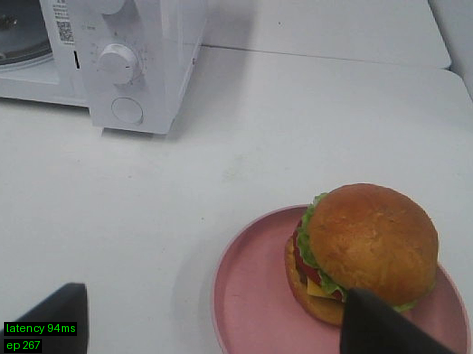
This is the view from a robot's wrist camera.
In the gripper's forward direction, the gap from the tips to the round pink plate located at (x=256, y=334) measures 8 inches.
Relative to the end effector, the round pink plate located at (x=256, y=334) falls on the right.
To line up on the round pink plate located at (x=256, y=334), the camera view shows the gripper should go down.
